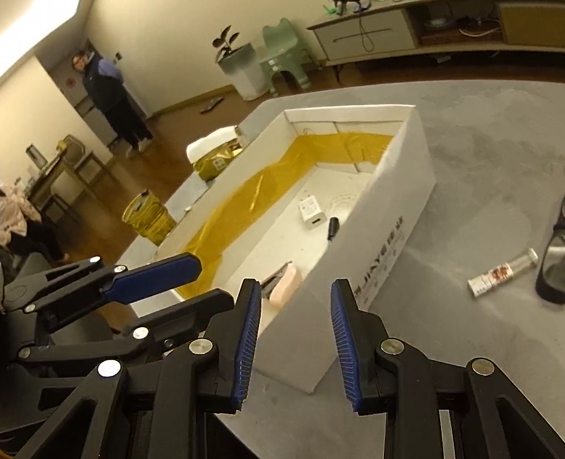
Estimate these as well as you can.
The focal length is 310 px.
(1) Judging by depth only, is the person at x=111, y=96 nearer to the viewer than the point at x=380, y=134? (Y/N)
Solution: N
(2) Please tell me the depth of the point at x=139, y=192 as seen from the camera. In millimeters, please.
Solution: 2593 millimeters
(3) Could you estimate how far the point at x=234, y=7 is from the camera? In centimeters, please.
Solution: 206.7 centimeters
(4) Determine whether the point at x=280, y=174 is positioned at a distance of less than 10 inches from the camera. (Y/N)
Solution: N
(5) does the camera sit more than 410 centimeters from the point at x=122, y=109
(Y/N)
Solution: N
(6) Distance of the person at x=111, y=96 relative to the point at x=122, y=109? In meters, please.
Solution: 0.229 meters
